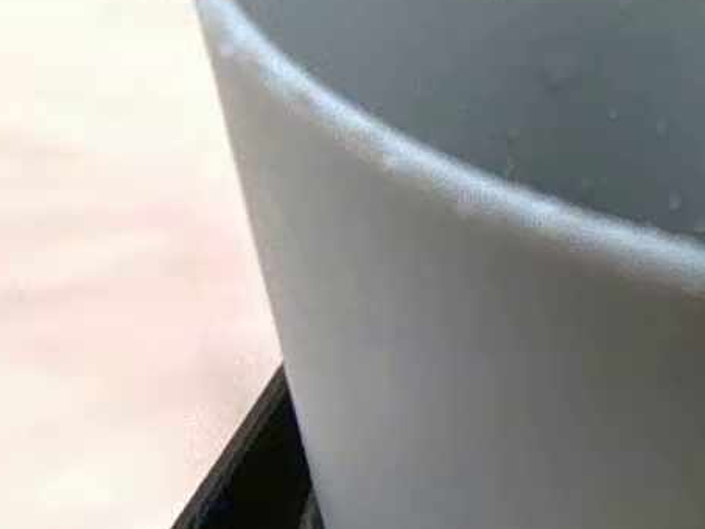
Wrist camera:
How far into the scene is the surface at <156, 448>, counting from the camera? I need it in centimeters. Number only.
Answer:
35.0
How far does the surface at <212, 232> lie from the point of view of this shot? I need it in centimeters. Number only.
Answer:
44.4
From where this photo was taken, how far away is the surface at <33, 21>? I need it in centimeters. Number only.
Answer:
58.6
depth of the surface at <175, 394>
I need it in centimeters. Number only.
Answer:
37.0
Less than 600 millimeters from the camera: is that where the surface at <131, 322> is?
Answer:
yes
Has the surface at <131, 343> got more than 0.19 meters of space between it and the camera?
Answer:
yes
